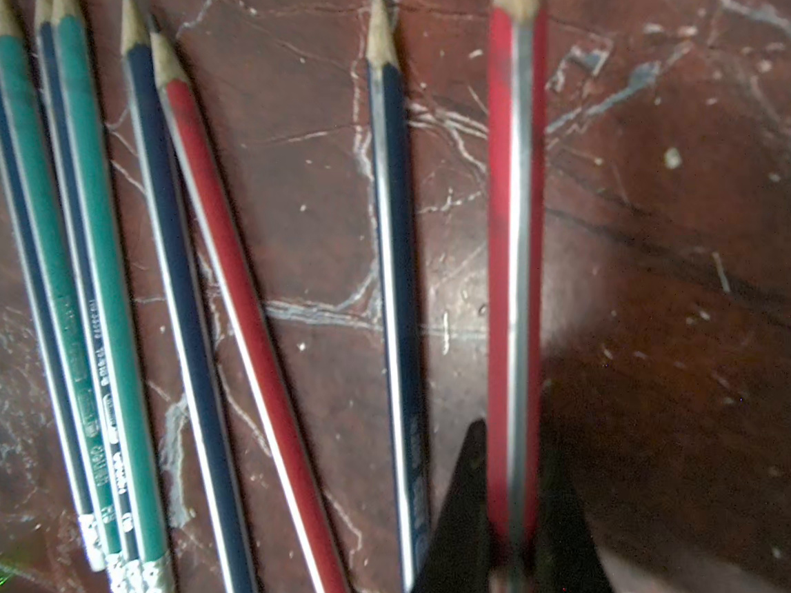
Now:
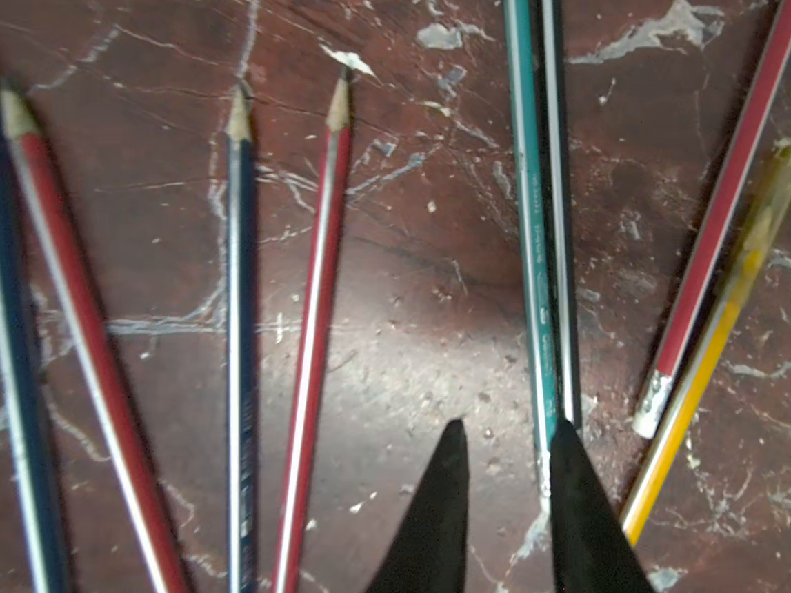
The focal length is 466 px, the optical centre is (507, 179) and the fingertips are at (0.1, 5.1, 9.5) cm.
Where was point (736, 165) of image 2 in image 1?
out of view
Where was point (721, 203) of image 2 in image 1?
out of view
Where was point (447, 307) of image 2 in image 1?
[700, 331]
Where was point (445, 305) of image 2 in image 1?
[697, 329]
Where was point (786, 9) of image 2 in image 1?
out of view
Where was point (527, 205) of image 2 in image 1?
out of view
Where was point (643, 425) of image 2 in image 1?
out of view
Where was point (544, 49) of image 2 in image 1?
out of view
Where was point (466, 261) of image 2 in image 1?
[739, 255]
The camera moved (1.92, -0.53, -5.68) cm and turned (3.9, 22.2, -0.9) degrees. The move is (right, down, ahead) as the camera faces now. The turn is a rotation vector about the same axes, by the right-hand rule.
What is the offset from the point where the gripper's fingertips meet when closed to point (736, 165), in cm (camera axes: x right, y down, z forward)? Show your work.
In image 1: out of view, so can't triangulate
Estimated depth: about 13.9 cm
Right of the camera = (x - centre x) * depth / focal length = (736 - 507) * 13.9 / 466 = 6.8 cm
Down from the camera = (y - centre y) * depth / focal length = (165 - 179) * 13.9 / 466 = -0.4 cm
From the fingertips = (right, down, depth) - fingertips = (6.8, -0.4, 13.9) - (0.1, 5.1, 9.5) = (6.7, -5.5, 4.4) cm
Between the fingers? no
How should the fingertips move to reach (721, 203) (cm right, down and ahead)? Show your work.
In image 1: out of view, so can't triangulate
Estimated depth: about 14.0 cm
Right of the camera = (x - centre x) * depth / focal length = (721 - 507) * 14.0 / 466 = 6.4 cm
Down from the camera = (y - centre y) * depth / focal length = (203 - 179) * 14.0 / 466 = 0.7 cm
From the fingertips = (right, down, depth) - fingertips = (6.4, 0.7, 14.0) - (0.1, 5.1, 9.5) = (6.3, -4.4, 4.5) cm
Between the fingers? no
